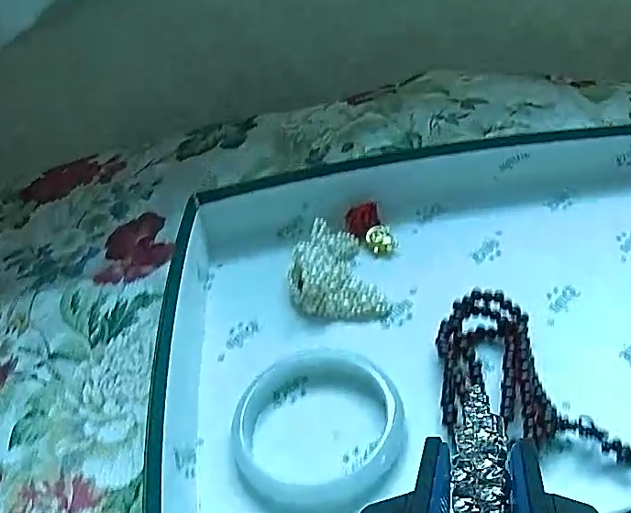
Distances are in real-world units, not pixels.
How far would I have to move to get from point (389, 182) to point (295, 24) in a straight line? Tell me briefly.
It comes to 25.4 centimeters.
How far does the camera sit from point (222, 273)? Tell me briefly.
I'd estimate 30.3 centimeters.
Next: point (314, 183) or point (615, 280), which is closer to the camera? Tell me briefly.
Point (615, 280) is the nearer one.
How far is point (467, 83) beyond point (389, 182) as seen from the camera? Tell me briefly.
Approximately 13.0 centimeters.
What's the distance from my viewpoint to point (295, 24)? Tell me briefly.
48.2 centimeters, roughly.
